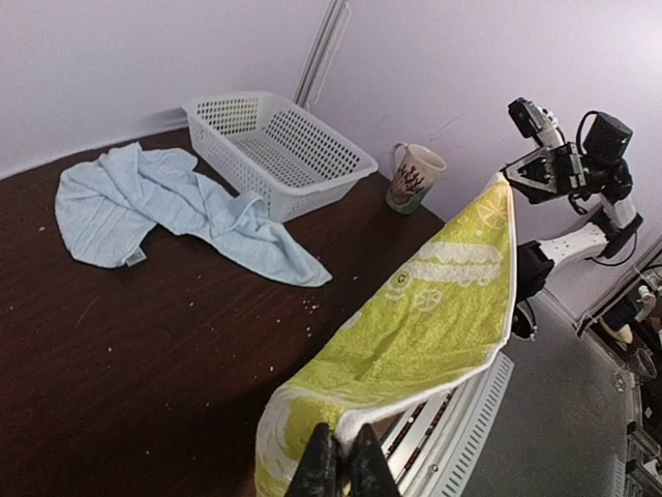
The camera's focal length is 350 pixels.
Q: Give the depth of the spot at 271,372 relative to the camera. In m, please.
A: 0.395 m.
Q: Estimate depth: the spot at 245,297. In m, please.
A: 0.458 m.
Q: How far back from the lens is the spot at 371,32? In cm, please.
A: 79.6 cm.
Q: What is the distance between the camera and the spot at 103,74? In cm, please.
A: 48.1 cm.
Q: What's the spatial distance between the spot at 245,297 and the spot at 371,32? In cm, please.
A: 76.9 cm.
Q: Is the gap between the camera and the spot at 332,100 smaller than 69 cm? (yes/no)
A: No.
